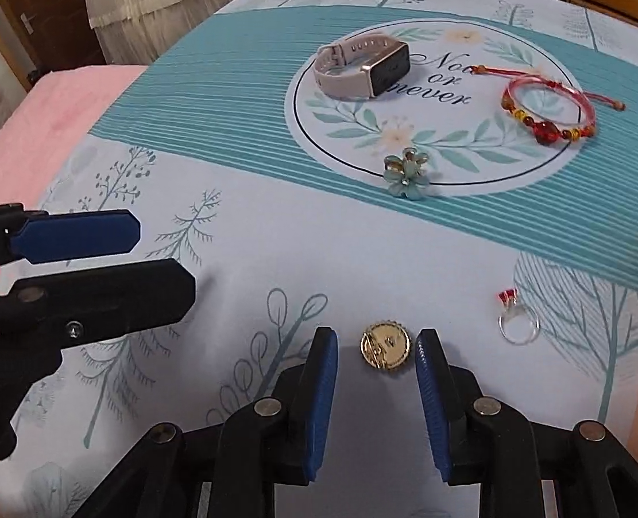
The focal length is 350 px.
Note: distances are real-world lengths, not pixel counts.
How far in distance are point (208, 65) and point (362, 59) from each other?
0.159 m

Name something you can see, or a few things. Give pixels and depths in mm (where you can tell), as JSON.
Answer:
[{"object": "pink smartwatch", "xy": [360, 70]}, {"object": "gold round brooch", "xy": [386, 346], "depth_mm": 128}, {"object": "red beaded bracelet", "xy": [549, 113]}, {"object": "teal flower clip", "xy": [406, 176], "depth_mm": 155}, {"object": "pink blanket", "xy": [44, 119]}, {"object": "red stone", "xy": [518, 323], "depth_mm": 120}]

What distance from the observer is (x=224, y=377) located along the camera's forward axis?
0.466 feet

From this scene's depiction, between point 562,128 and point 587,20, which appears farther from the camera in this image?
point 587,20

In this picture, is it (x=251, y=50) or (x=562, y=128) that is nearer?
(x=562, y=128)

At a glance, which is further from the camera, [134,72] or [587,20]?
[134,72]

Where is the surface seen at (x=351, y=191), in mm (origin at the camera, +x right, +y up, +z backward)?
(16, 33, -171)

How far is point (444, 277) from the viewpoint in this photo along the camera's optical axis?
13.8 cm

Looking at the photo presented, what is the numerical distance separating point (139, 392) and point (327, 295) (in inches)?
4.19

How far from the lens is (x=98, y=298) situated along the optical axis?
0.075 meters

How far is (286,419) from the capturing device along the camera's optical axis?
0.258 feet

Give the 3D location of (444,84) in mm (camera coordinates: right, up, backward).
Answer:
(78, 114, -197)

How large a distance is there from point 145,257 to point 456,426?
18.2cm

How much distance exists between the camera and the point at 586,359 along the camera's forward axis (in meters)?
0.105

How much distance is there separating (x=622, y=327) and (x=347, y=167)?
0.155 metres

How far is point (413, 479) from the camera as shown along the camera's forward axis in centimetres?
10.5

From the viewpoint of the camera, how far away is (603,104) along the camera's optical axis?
16.1cm

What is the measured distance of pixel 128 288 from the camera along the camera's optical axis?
0.277ft
